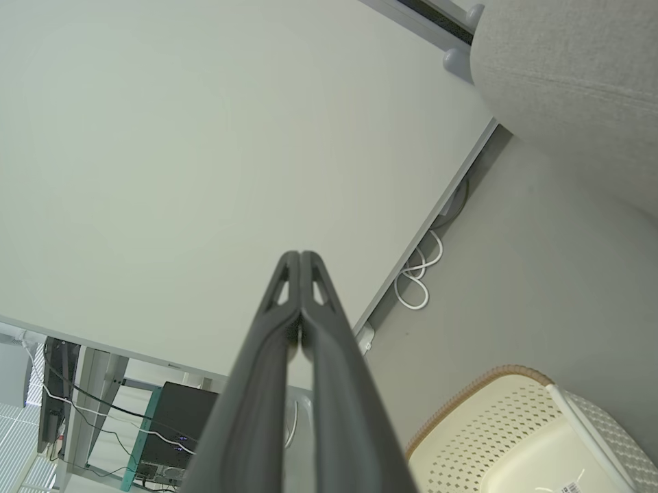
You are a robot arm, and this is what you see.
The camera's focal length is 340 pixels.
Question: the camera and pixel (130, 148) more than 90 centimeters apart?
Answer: No.

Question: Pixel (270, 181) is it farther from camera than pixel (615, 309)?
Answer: Yes.

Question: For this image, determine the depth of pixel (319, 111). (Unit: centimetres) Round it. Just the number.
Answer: 65

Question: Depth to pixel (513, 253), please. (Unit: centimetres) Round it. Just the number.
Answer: 65

